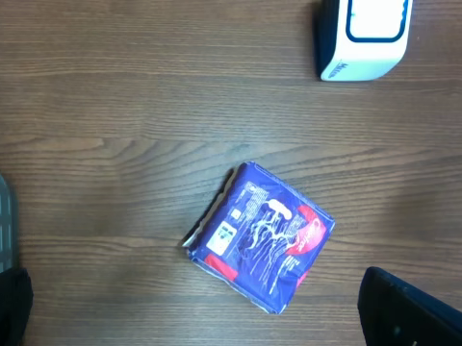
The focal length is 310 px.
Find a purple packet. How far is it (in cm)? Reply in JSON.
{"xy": [256, 241], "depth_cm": 33.7}
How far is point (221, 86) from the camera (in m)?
0.419
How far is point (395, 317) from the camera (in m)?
0.073
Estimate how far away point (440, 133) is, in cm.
43.2
